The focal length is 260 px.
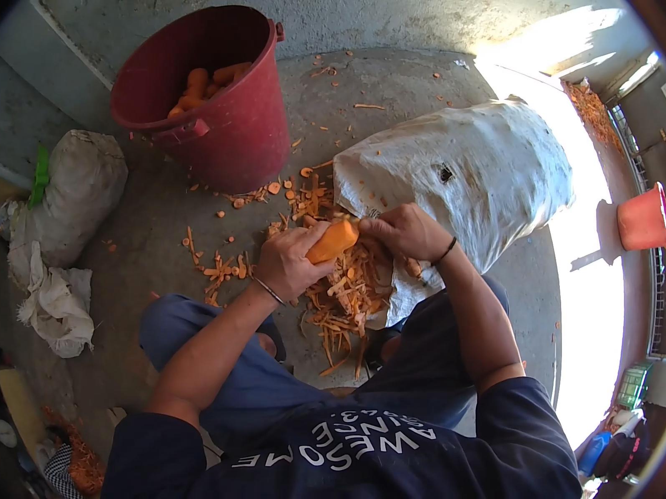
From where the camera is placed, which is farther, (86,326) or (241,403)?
(86,326)

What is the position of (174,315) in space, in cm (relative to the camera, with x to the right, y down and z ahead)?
(-24.2, 10.1, 32.9)

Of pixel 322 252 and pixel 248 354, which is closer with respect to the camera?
pixel 322 252

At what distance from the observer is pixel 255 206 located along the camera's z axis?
2.771ft

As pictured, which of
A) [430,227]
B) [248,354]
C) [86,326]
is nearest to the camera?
[430,227]

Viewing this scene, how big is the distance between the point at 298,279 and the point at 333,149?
2.152 ft

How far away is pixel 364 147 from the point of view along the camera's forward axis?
73.9 centimetres

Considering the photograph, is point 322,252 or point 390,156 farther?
point 390,156

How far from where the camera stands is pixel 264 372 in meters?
0.41

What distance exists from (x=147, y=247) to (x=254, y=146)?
2.011 feet

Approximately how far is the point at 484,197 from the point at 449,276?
0.42m

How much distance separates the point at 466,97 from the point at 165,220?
4.814ft

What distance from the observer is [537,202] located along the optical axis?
0.57 meters

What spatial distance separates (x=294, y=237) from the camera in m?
0.36

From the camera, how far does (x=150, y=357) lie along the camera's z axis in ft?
1.07

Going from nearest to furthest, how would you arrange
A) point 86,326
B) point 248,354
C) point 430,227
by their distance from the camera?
1. point 430,227
2. point 248,354
3. point 86,326

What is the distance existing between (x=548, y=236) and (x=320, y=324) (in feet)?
3.66

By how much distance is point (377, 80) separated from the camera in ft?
3.07

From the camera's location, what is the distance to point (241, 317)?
1.065ft

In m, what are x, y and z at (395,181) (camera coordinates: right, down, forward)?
(0.181, -0.195, 0.698)

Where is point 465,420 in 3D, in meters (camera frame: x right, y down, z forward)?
(0.261, 0.326, 0.362)

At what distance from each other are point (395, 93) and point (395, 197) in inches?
21.81

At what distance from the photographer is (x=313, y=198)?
850 mm
